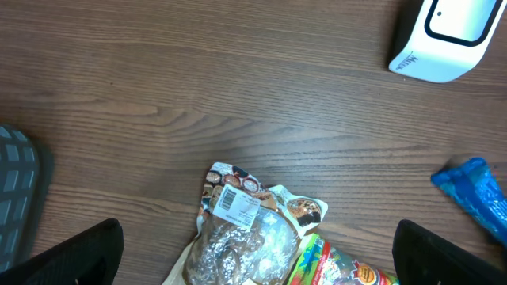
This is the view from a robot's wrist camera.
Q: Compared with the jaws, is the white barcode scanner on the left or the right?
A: right
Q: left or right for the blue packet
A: right
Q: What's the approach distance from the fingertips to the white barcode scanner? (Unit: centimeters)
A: 25.6
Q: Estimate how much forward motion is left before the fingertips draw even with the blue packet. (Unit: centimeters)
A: 19.9
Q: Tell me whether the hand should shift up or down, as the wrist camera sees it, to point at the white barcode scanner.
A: up
